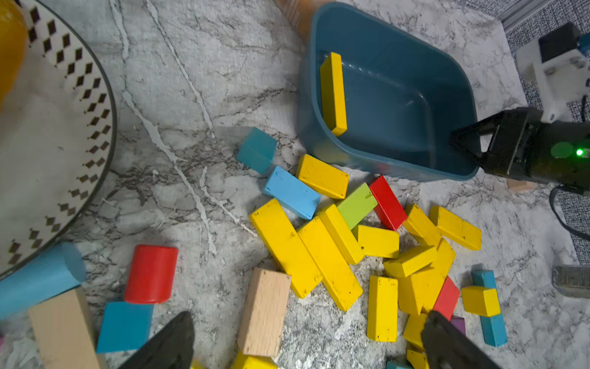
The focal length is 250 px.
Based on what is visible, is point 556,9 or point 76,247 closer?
point 76,247

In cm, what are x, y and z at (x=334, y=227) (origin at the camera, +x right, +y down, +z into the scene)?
(4.0, 4.0, 23.9)

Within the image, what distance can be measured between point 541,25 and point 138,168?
2.774 ft

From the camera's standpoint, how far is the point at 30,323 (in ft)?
0.550

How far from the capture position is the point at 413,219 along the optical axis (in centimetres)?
29.9

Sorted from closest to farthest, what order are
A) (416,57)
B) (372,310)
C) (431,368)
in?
(431,368) → (372,310) → (416,57)

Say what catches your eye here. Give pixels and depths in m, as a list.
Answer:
- lime-green block (356, 206): 0.268 m
- patterned plate (99, 112): 0.182 m
- single yellow bar (334, 92): 0.263 m

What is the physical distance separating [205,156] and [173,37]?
0.381 feet

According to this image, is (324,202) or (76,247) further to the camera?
(324,202)

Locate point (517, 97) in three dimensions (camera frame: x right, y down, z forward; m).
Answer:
(0.477, -0.175, 0.504)

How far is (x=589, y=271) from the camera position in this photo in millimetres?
383

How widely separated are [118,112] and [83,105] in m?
0.025

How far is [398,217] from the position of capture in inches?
11.40

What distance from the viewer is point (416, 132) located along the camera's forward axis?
1.142 feet

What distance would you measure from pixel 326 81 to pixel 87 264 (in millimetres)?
266

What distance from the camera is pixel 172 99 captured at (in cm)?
23.1

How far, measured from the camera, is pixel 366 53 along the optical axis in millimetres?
311

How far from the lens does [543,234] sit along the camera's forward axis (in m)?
0.438
